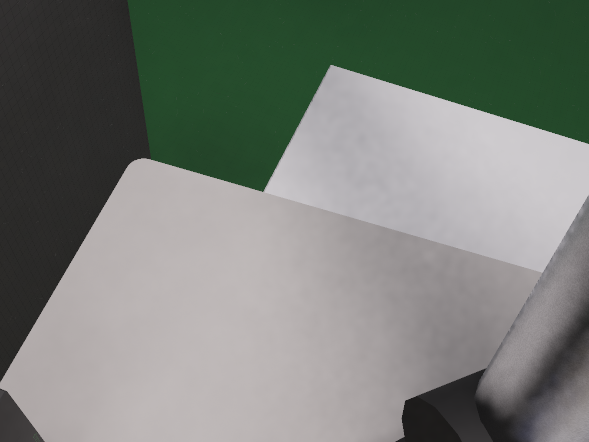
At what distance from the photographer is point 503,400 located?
312 millimetres

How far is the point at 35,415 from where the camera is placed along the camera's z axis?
1.813ft

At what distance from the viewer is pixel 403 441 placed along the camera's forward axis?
1.750ft

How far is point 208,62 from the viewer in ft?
6.738

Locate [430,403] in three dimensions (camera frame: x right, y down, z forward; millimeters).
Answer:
(71, 95, 355)

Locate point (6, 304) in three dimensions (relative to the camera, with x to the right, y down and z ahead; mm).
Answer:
(-377, 109, 856)

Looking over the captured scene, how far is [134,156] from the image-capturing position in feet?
3.562

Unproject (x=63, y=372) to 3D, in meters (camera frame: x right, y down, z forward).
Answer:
(-0.202, 0.133, 0.576)

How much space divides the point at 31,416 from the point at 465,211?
0.467 m

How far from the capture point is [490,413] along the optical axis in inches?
12.89

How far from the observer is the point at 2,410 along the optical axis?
1.190ft

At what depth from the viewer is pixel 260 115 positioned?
1.942m

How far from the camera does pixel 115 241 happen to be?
65.7cm
